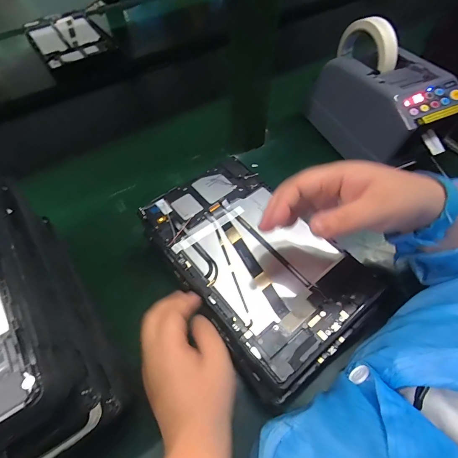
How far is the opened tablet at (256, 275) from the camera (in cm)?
33.3
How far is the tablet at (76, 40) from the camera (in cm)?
71.7
